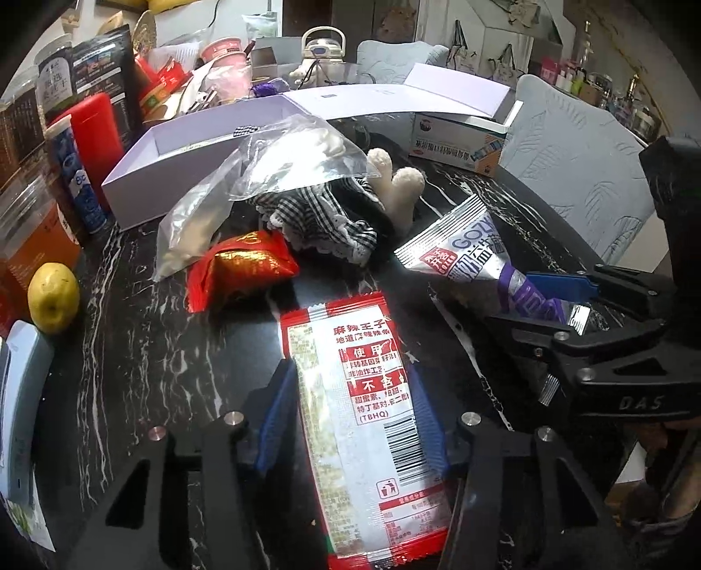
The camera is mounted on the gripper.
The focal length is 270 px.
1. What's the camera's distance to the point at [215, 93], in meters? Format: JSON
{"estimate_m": 0.29}
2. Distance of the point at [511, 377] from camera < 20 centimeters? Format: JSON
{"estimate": true}
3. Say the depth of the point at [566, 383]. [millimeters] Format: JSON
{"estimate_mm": 71}
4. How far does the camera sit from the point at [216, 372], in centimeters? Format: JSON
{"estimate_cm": 13}
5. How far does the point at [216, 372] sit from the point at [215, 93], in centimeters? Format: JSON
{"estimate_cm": 42}
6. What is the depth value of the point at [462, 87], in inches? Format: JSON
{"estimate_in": 11}
